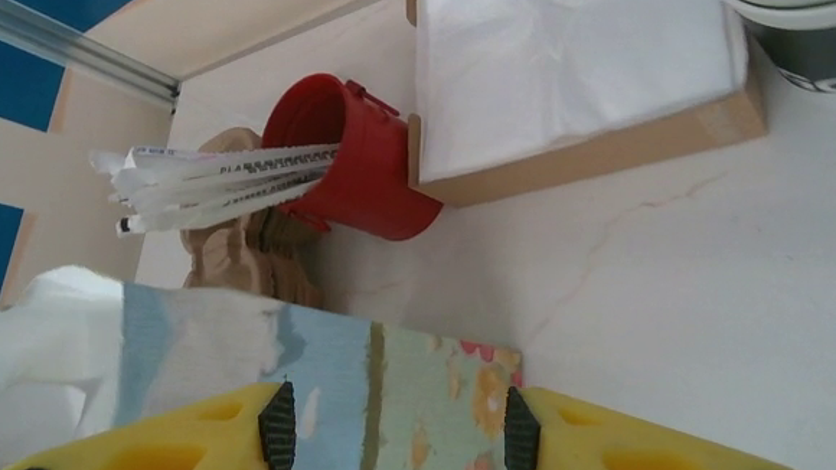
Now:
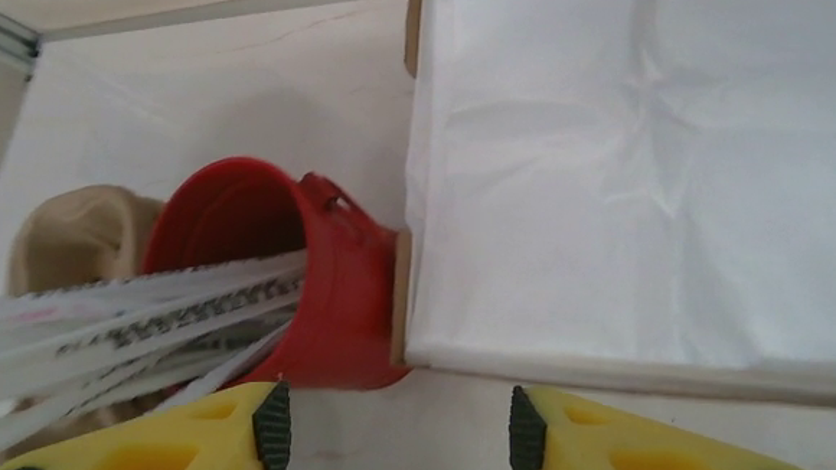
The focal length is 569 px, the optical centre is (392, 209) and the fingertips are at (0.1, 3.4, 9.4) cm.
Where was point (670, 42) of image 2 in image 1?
out of view
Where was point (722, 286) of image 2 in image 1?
[586, 89]
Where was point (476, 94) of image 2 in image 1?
[451, 26]
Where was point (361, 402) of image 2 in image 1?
[405, 248]
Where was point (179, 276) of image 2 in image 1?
[280, 148]
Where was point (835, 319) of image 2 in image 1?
[645, 89]
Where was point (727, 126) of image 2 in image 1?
[588, 1]
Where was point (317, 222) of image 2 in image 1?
[353, 102]
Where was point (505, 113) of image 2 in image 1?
[467, 32]
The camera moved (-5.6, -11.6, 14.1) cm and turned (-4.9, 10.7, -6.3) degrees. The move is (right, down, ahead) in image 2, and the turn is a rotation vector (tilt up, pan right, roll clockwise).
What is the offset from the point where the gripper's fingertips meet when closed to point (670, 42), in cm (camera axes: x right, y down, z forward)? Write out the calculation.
Same point in image 1: out of view, so can't triangulate
Depth ≈ 23.1 cm
Right of the camera ≈ 11.5 cm
Down from the camera ≈ -6.8 cm
Offset = (right, down, depth) - fingertips = (11.5, -6.8, 23.1) - (0.1, 3.4, 9.4) = (11.4, -10.2, 13.7) cm
Between the fingers? no
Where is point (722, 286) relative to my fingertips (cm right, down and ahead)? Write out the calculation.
Same point in image 1: (586, 89)
Lens distortion: small
With the camera's turn undone = (586, 89) rotated by (4.9, -10.7, 6.3) degrees = (490, 60)
Shift in x = 490 - 722 = -232 px
Pixels from centre = 490 - 392 = 98 px
Depth = (focal length × move right - pixels from centre × move ahead) / shift = (569 × (-5.6) - 98 × 14.1) / (-232) = (-3186.4 - 1381.8) / (-232) = -4568.2 / (-232) = 19.7 cm
Right of the camera ≈ 11.6 cm
Down from the camera ≈ 2.7 cm
Offset = (right, down, depth) - fingertips = (11.6, 2.7, 19.7) - (0.1, 3.4, 9.4) = (11.5, -0.7, 10.3) cm
Between the fingers? no
